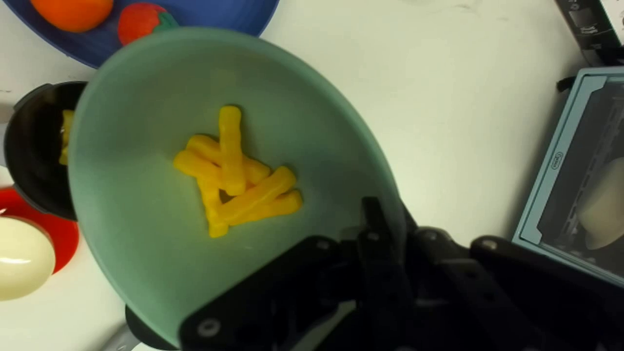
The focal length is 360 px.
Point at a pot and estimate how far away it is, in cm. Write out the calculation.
Location: (32, 146)
Endpoints: (37, 209), (47, 84)
Span in the image = √((47 - 37)² + (209 - 84)²) = 125 px
Actual span ≈ 9.4 cm
Depth = focal length · actual span / span in the image = 360 · 9.4 / 125 = 27.1 cm
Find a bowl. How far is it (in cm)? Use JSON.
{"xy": [141, 195], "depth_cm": 20.5}
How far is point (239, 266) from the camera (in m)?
0.222
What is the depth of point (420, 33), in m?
0.450
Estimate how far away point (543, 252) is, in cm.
55.1
